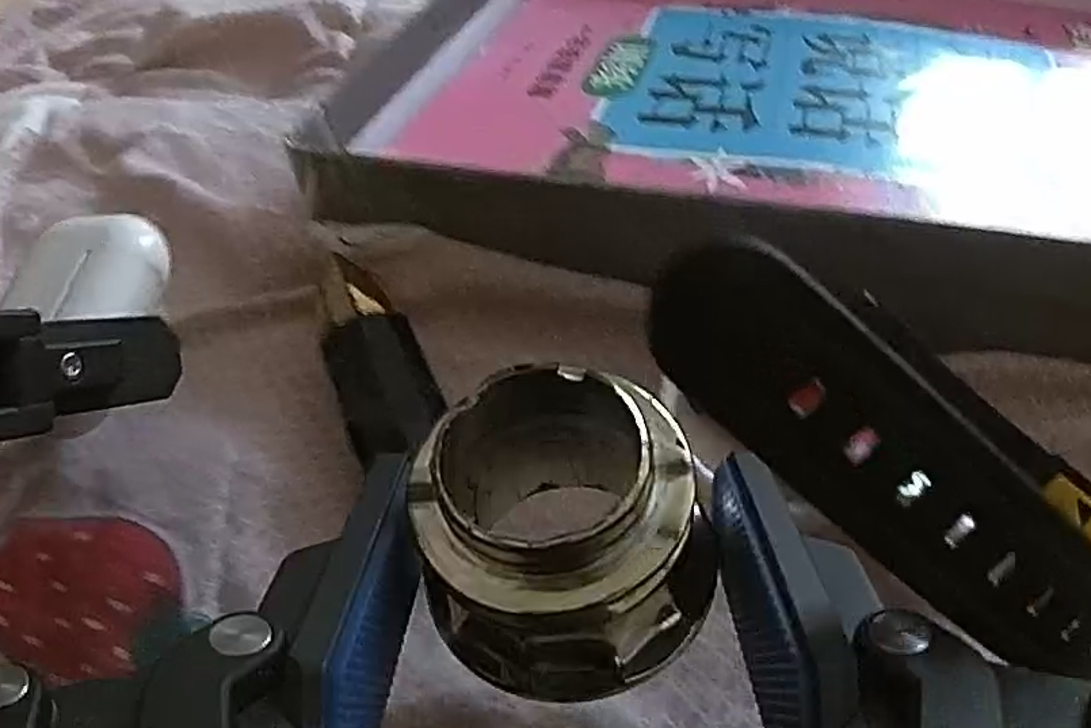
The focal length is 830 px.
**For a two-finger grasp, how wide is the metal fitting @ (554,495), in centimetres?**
About 3 centimetres across.

